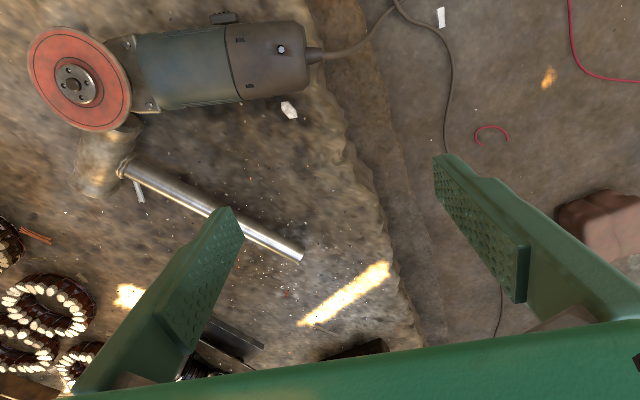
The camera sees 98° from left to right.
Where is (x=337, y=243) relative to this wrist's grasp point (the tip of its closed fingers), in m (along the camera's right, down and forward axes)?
(0.019, 0.060, 0.239)

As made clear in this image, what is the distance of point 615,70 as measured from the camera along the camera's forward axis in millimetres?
416

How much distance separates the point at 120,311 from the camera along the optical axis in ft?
1.525

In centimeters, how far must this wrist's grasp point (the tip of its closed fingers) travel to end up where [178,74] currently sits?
18.2

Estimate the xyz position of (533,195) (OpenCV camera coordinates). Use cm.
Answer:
(39.4, -0.8, 51.6)

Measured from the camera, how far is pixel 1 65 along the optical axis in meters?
0.292

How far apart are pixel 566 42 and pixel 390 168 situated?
30.5 centimetres

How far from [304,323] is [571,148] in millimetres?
538

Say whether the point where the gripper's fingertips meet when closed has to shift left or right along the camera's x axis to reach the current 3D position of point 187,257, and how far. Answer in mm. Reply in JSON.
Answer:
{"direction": "left", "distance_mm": 59}

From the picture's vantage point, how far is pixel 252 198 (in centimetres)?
35.7

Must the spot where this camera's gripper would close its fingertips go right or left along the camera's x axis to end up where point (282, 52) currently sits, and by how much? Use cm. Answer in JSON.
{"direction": "left", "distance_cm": 3.6}

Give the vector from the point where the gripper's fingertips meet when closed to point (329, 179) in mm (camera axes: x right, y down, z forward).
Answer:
(6, -25, 193)

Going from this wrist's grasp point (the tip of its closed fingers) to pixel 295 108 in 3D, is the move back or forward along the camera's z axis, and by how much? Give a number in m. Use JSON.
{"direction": "forward", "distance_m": 0.158}

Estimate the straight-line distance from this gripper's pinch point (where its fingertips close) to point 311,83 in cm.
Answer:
18.8

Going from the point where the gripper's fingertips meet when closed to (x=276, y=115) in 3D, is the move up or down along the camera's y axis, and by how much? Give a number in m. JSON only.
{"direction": "up", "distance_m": 0.094}

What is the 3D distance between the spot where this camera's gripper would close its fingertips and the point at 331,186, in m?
0.202

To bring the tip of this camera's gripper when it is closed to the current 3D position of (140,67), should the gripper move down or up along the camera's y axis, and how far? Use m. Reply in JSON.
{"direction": "up", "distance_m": 0.109}

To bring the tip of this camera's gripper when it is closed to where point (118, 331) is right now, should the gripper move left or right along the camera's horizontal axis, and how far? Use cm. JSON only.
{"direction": "left", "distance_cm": 6.7}

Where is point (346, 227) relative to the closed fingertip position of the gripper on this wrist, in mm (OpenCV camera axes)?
(30, 36, 229)

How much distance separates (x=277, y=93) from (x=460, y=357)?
9.57 inches
